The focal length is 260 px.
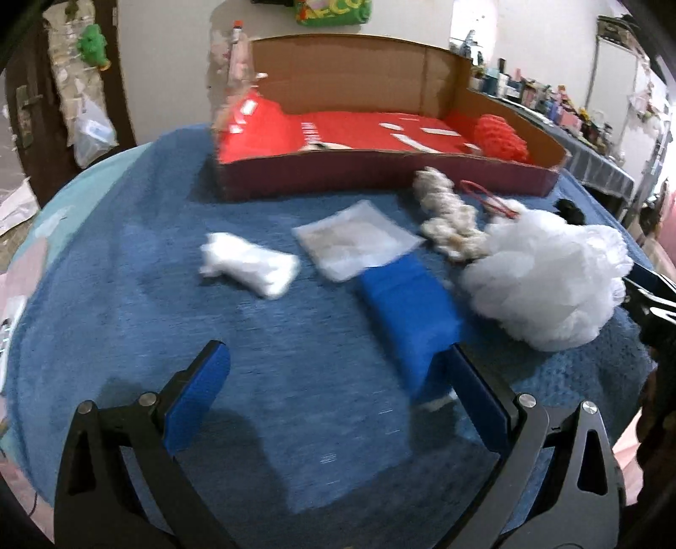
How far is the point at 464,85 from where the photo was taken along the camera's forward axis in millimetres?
326

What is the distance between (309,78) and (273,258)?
34.3cm

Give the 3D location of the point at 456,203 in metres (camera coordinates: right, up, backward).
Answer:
(0.085, 0.047, -0.165)

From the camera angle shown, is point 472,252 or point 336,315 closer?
point 336,315

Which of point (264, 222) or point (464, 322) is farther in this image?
point (264, 222)

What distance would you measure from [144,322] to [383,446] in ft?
0.439

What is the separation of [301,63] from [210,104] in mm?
1075

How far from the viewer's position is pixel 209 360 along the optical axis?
0.087m

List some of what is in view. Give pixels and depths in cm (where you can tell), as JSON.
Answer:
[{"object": "blue folded cloth", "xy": [406, 304], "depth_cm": 12.2}, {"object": "white wad", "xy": [249, 266], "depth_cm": 12.7}, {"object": "cream scrunchie", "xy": [448, 216], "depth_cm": 16.3}, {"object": "clear packet", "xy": [355, 241]}]

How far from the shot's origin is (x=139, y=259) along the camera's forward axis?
14.5 cm

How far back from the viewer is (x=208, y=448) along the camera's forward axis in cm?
7.9

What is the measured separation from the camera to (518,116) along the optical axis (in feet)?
0.785

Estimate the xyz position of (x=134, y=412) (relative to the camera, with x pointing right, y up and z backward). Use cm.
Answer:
(-6.1, -4.3, -5.2)

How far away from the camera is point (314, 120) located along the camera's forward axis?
335mm

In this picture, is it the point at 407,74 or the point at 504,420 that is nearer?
the point at 504,420

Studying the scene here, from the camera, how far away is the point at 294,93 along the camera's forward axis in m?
0.335

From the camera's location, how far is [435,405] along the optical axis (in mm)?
96
